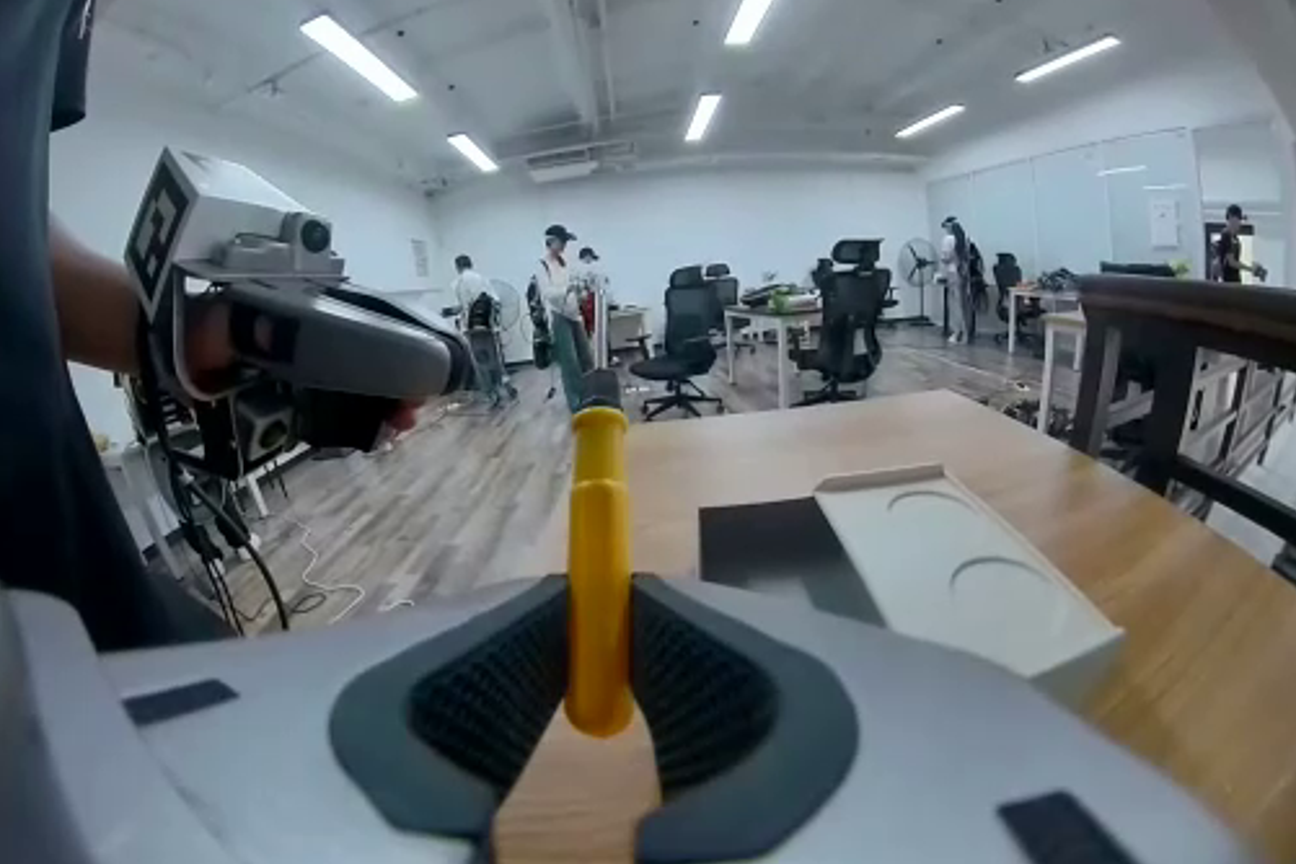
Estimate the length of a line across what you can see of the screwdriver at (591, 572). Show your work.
Real size: about 2.0 cm
Edge pixels: (567, 572), (632, 572)
Size in pixels = 632 - 567 = 65 px
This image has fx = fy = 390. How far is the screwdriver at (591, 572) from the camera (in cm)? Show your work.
Distance from the camera = focal length * real size / size in pixels = 390 * 2.0 / 65 = 12.0 cm
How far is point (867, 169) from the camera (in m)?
4.734
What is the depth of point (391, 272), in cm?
449.0
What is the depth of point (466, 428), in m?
3.431
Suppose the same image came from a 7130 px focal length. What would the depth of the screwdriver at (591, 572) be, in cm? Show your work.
Distance from the camera = focal length * real size / size in pixels = 7130 * 2.0 / 65 = 219.4 cm
